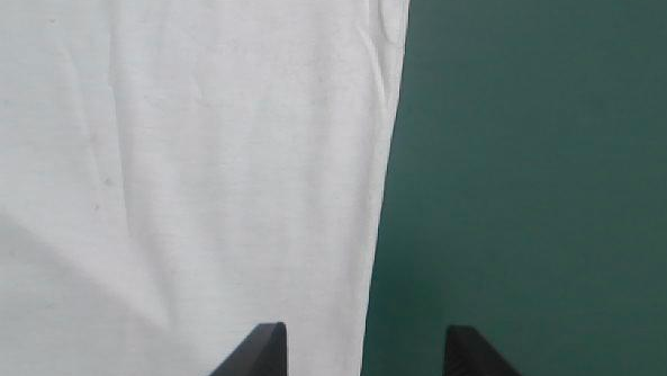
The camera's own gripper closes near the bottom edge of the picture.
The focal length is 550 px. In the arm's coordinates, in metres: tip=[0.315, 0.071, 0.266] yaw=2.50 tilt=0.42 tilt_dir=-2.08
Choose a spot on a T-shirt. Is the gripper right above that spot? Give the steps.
T-shirt: pixel (196, 121)
Spot straight below the gripper: (379, 294)
Error right in the picture ≈ -0.103 m
Error up in the picture ≈ 0.093 m
Picture right, in the arm's axes = (cos(yaw), sin(yaw)) = (cos(2.50), sin(2.50)) = (-0.801, 0.598)
Picture up, in the arm's axes = (-sin(yaw), cos(yaw)) = (-0.598, -0.801)
Move = error right * picture right + error up * picture up = -0.103 * (-0.801, 0.598) + 0.093 * (-0.598, -0.801) = (0.027, -0.136) m
Goal = tip + move = (0.315, 0.071) + (0.027, -0.136) = (0.342, -0.065) m
Length of the move = sqrt(0.027^2 + (-0.136)^2) = 0.139 m
Lined up (within 0.02 m)? 0.139 >= 0.02, so no
